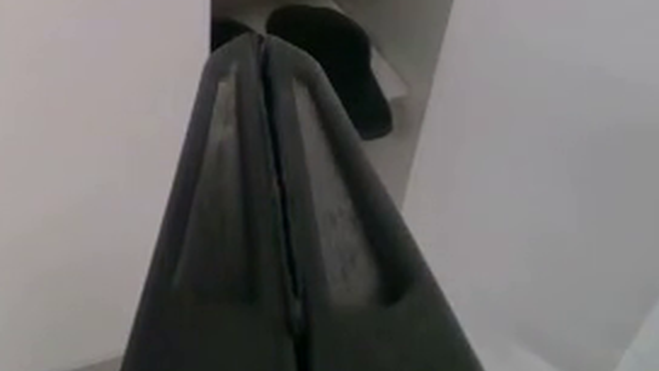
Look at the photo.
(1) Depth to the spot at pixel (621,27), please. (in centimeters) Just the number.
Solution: 60.0
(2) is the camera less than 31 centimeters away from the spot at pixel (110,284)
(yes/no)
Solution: No
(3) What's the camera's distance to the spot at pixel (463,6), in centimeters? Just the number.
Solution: 67.3
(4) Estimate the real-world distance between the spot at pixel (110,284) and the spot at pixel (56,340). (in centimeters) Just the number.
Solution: 8.4
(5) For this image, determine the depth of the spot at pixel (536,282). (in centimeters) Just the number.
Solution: 77.5
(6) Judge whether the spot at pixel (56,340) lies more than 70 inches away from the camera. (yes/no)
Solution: No
